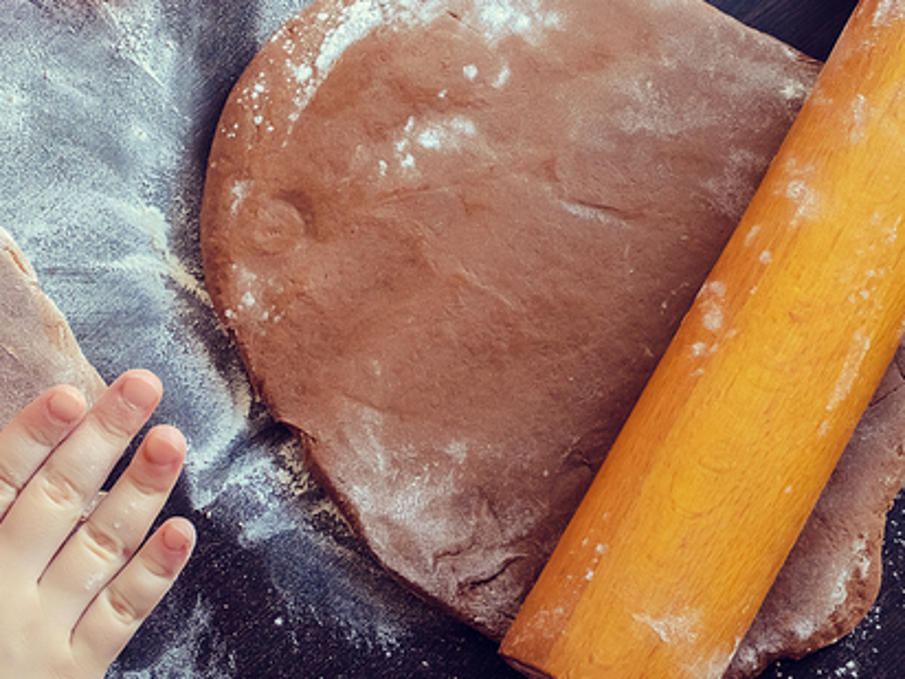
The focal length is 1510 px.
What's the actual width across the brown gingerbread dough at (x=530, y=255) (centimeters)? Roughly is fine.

24 cm.

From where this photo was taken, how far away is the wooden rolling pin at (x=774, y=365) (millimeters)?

408 mm.

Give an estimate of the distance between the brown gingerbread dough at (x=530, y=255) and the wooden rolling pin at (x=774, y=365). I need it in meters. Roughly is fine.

0.08 m.

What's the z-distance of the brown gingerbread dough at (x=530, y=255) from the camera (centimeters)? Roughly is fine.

46 cm.

